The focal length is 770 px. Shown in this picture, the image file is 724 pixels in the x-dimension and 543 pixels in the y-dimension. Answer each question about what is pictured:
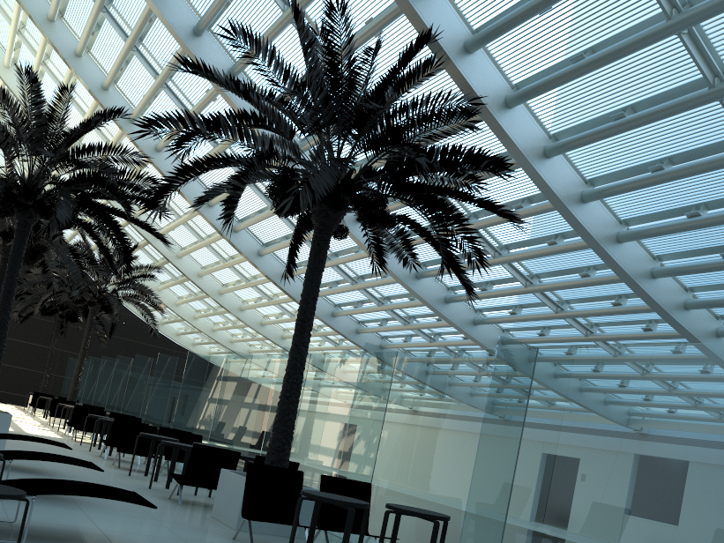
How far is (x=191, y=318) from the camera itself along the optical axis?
3370 centimetres

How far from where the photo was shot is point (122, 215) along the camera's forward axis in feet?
49.3

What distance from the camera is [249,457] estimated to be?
1224cm

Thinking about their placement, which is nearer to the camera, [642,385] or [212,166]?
[642,385]

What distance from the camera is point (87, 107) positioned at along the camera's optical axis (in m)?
23.9

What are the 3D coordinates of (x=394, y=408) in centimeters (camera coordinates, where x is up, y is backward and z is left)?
(-179, -993, -42)

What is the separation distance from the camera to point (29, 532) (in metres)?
6.48

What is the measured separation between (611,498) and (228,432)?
9849 mm

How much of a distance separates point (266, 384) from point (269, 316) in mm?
14626

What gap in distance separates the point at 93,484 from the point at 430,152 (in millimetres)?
6264

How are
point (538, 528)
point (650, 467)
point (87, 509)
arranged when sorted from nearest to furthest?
1. point (650, 467)
2. point (538, 528)
3. point (87, 509)

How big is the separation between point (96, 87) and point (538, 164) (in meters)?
13.5

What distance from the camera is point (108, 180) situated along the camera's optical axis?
13119 millimetres

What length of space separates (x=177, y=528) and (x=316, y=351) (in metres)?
21.3

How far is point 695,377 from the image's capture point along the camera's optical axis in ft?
19.7

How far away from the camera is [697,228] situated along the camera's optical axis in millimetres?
11118

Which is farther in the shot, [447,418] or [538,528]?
[447,418]

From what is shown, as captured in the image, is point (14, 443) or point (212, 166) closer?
point (212, 166)

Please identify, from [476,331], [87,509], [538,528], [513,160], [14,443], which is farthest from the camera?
[476,331]

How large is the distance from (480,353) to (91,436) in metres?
15.9

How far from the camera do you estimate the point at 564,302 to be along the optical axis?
625 inches

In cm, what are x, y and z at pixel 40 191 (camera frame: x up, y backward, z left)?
(136, -1421, 568)

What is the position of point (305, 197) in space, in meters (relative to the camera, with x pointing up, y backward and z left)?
(0.80, -8.71, 0.62)
